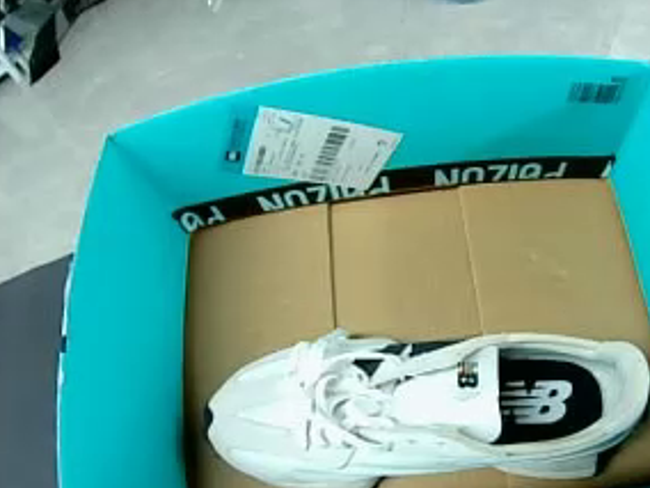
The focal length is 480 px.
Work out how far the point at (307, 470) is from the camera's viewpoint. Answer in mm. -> 269 mm
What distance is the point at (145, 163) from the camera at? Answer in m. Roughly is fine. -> 0.37 m
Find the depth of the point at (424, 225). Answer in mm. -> 402 mm
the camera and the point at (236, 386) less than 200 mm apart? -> no
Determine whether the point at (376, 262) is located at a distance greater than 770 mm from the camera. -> no
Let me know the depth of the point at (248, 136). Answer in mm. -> 352 mm
